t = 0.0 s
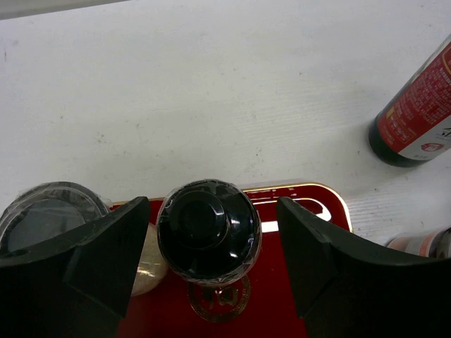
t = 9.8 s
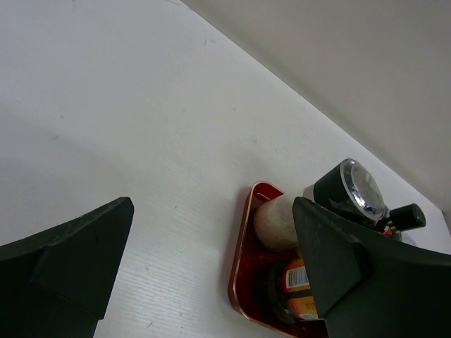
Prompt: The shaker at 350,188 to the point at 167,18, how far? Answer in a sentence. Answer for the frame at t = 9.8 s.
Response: The distance is about 37.9 cm.

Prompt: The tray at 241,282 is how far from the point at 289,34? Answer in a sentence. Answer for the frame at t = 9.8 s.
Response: They're about 46.0 cm apart.

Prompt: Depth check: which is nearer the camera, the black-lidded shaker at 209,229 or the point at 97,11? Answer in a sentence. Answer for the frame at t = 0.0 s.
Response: It's the black-lidded shaker at 209,229.

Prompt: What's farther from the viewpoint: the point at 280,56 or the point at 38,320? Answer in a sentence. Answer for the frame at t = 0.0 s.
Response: The point at 280,56 lies farther out.

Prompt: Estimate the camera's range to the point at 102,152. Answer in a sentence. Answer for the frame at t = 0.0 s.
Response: Its depth is about 29.4 cm.

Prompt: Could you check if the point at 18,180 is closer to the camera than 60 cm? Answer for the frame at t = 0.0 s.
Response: yes

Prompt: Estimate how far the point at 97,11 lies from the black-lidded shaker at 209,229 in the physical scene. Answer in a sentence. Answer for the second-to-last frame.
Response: I get 38.2 cm.

